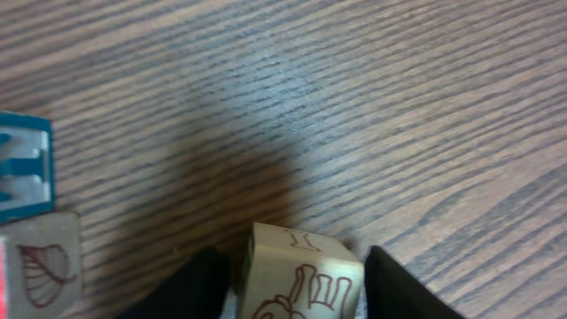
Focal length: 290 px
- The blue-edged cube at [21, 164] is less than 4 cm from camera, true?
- No
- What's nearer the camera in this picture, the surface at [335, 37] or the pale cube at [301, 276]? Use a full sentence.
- Weighing the surface at [335, 37] against the pale cube at [301, 276] for camera distance, the nearer is the pale cube at [301, 276].
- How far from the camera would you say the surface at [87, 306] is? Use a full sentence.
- The estimated depth of the surface at [87, 306] from the camera is 9.6 cm.
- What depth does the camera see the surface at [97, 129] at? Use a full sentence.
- The distance between the lens and the surface at [97, 129] is 9.6 cm.
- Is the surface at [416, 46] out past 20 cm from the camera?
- No
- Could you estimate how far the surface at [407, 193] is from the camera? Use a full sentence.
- The depth of the surface at [407, 193] is 10.8 cm.
